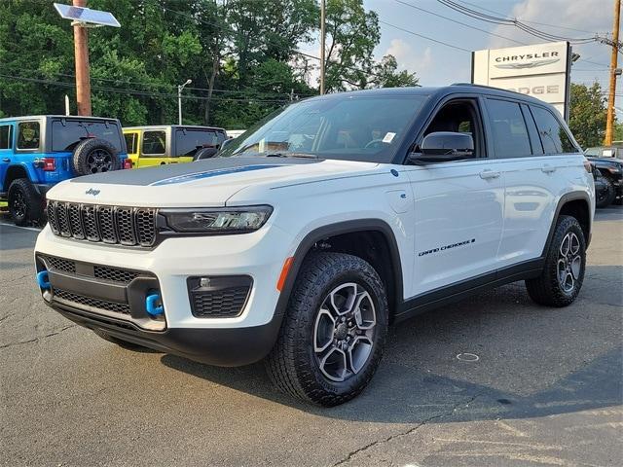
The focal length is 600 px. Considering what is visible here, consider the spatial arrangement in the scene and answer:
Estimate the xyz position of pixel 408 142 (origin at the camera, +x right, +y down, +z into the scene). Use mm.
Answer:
(620, -582, 3822)

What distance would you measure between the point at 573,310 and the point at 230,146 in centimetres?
338

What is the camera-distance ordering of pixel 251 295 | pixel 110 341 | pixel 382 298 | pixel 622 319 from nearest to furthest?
pixel 251 295, pixel 382 298, pixel 110 341, pixel 622 319

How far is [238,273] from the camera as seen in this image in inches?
110

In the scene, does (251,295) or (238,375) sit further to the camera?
(238,375)

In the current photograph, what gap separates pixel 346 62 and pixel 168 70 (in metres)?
20.8

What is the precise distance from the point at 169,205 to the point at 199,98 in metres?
50.3

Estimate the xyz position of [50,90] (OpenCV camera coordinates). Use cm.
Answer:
(-1702, -929, 3891)

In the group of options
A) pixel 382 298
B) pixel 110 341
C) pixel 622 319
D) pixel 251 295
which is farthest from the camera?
pixel 622 319

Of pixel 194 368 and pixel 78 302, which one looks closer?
pixel 78 302

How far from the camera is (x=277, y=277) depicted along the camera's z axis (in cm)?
288

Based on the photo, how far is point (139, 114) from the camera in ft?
133

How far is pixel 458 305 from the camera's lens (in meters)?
5.50

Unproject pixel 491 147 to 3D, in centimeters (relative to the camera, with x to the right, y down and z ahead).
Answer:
(137, -66, 456)

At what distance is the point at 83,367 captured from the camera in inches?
153

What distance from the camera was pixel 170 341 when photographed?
2.89 meters

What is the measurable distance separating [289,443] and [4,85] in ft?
127

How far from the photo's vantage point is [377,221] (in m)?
3.41

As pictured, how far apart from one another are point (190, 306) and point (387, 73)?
200 ft

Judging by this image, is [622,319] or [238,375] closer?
[238,375]

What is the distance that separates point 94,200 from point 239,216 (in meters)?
0.88

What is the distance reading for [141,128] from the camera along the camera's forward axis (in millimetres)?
14570

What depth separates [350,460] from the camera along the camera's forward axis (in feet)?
9.04
